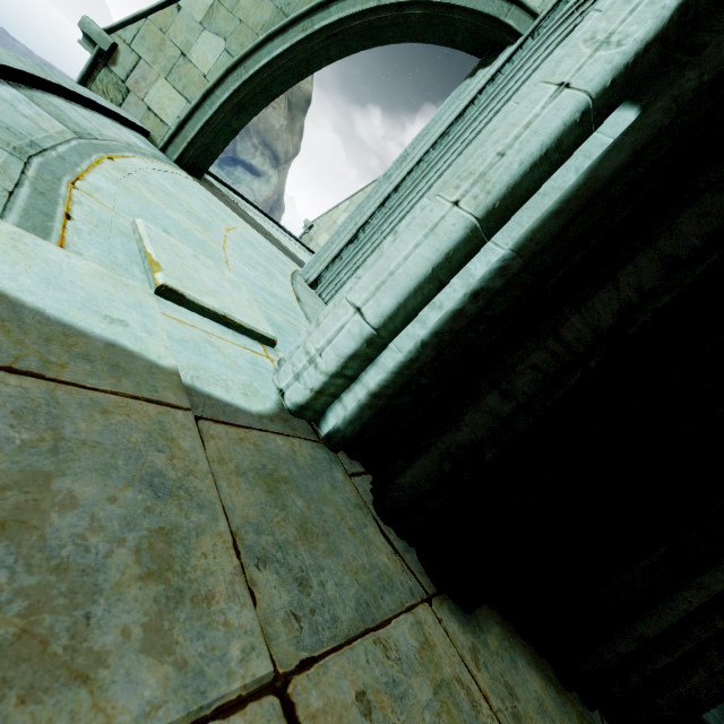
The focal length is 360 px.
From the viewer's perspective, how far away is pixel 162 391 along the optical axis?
120 centimetres

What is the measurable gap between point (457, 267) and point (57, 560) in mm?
1677

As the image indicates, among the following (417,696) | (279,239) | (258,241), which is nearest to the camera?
(417,696)

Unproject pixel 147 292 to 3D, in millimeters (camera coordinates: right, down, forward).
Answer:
(-975, -316, 1646)

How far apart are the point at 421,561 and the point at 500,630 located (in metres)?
0.48

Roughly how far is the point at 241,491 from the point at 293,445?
0.46 m

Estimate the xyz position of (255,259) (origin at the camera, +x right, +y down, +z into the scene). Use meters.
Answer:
(-1.22, -1.16, 4.12)

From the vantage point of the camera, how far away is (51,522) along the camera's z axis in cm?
69

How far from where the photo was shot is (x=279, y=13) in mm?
4715

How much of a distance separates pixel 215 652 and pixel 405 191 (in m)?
5.38

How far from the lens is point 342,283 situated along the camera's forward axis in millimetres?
5355

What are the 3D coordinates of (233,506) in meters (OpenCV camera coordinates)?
(-0.38, 0.43, 1.08)

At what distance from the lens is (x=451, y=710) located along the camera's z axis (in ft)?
3.48

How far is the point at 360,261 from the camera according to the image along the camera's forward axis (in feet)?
17.3

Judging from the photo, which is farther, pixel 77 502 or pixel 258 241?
pixel 258 241

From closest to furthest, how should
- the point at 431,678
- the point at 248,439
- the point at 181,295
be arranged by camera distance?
the point at 431,678
the point at 248,439
the point at 181,295

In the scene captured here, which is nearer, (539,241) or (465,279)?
(539,241)

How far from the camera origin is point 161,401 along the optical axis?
3.83ft

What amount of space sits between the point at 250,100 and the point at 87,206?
4216 mm

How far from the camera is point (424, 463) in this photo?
5.40 feet

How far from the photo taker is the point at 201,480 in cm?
104

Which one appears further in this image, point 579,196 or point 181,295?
point 181,295

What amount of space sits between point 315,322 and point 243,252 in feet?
7.52
